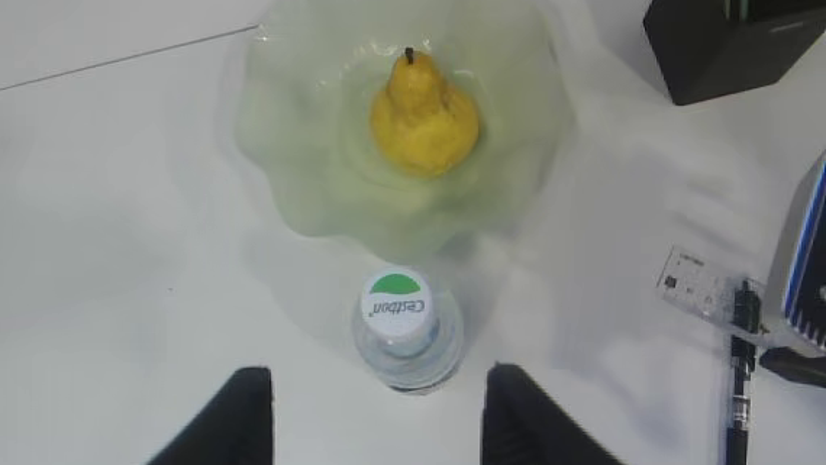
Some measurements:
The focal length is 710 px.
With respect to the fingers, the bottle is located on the right.
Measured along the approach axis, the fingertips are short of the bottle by 165 mm.
